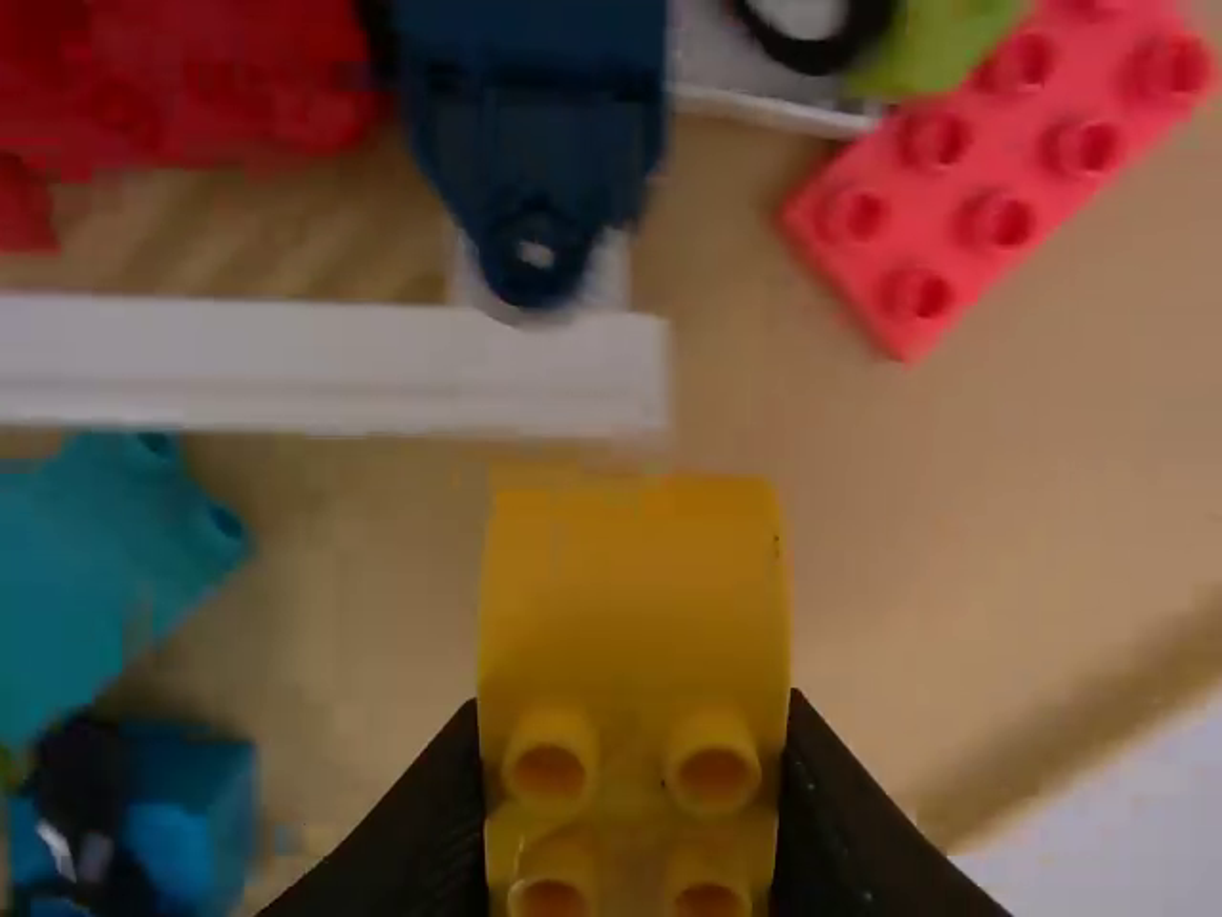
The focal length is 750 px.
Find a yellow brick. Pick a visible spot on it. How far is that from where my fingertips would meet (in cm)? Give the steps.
Where the fingertips would meet: at (631, 736), depth ≈ 9.5 cm
Yellow brick: at (636, 595), depth ≈ 7.5 cm
Ahead = object depth - fingertip depth = 7.5 - 9.5 = -2.0 cm
Right of the fingertips ≈ 0.0 cm
Down from the fingertips ≈ -2.1 cm
Straight-line distance = √(ahead² + right² + down²) = √((-2.0)² + 0.0² + (-2.1)²) = 2.9 cm
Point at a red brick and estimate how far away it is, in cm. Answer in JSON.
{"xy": [1003, 182], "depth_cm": 11.4}
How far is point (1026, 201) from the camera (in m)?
0.115
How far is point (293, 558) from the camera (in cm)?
13.5
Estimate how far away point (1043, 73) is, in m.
0.111
